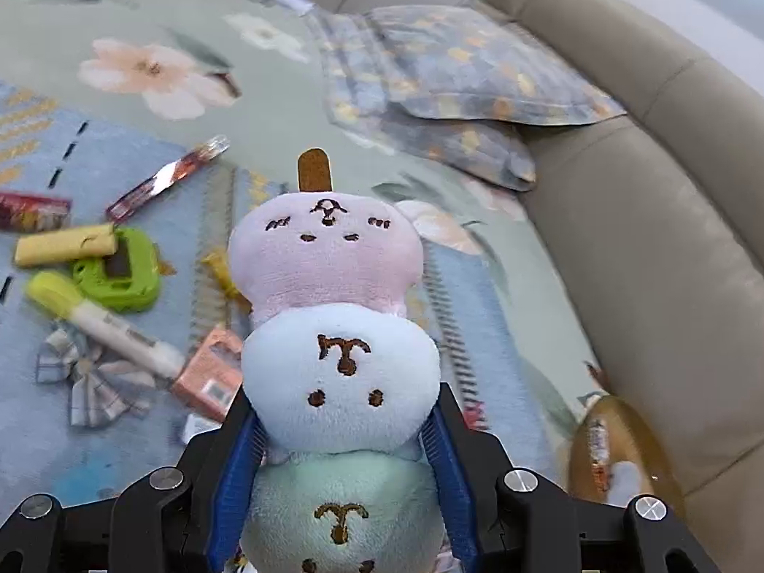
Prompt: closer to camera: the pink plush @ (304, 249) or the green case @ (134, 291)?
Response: pink plush

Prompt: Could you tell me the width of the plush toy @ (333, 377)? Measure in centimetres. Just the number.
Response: 4.8

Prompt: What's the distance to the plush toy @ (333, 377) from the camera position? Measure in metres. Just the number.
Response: 0.098

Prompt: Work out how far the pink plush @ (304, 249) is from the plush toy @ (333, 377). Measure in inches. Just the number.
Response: 1.5

